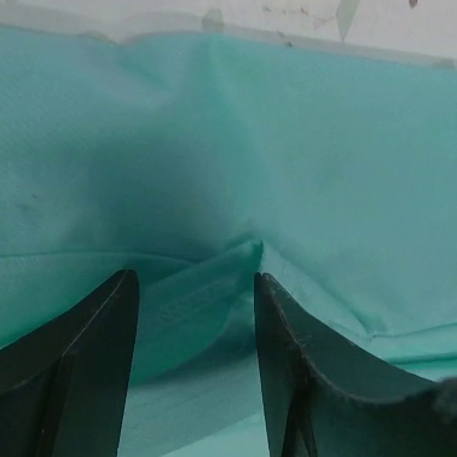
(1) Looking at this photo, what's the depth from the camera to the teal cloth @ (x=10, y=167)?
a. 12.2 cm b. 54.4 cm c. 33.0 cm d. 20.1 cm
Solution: a.
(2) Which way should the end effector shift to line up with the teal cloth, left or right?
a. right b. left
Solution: b.
